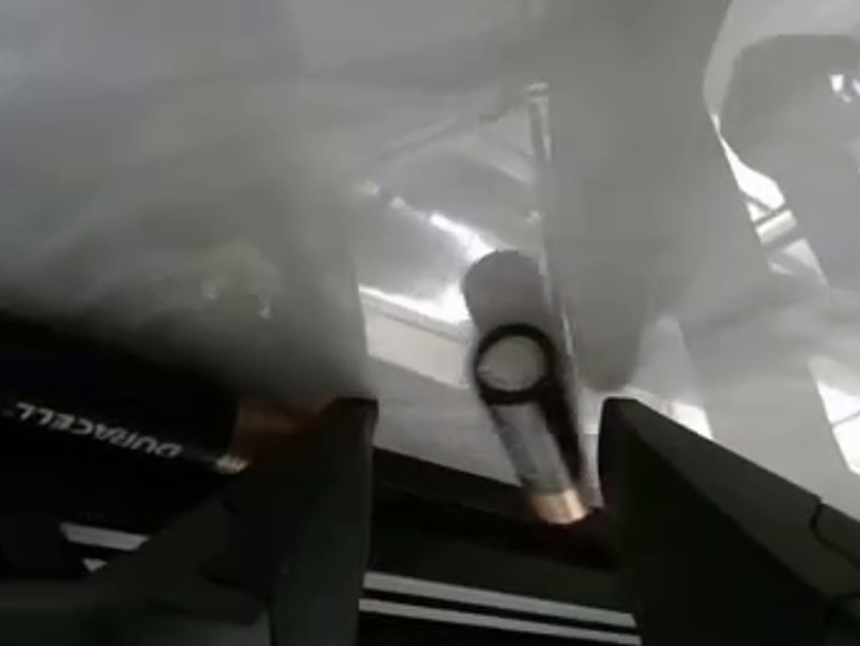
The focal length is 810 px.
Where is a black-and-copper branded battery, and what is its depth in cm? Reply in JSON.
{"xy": [61, 382], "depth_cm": 8.9}
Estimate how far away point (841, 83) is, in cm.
6.8
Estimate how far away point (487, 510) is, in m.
0.13
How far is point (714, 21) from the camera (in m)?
0.06
